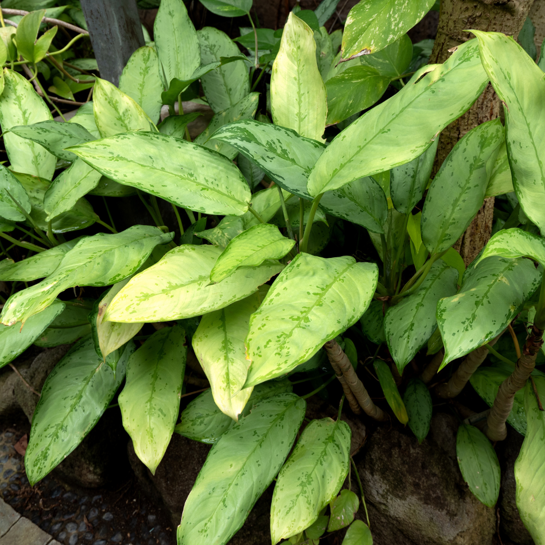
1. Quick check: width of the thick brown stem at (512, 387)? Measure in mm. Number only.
24
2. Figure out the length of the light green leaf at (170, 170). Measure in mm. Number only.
219
